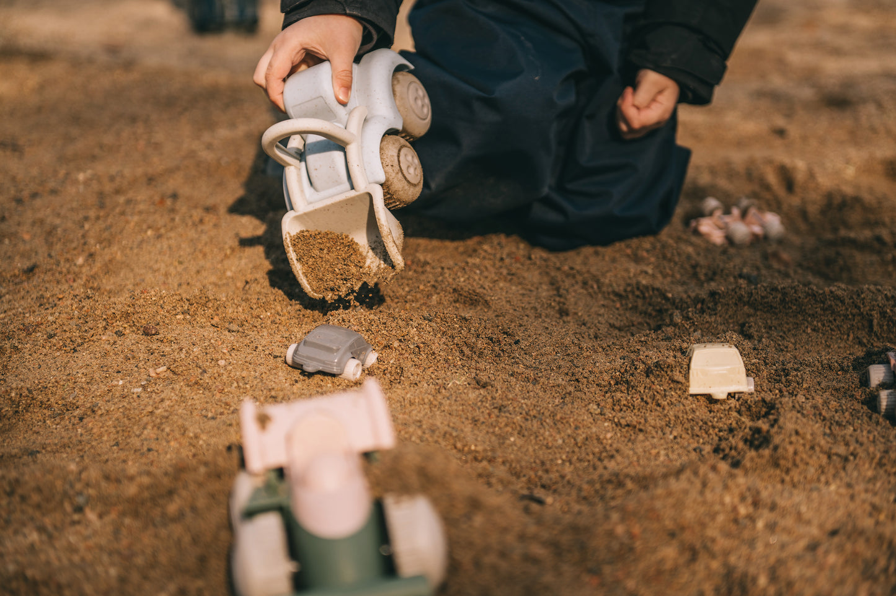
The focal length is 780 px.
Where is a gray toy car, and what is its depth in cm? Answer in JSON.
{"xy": [332, 352], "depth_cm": 62.1}
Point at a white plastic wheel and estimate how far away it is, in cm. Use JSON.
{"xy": [416, 538], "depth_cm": 42.4}
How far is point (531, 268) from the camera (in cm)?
84.4
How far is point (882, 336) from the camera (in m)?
0.715
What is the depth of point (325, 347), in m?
0.624
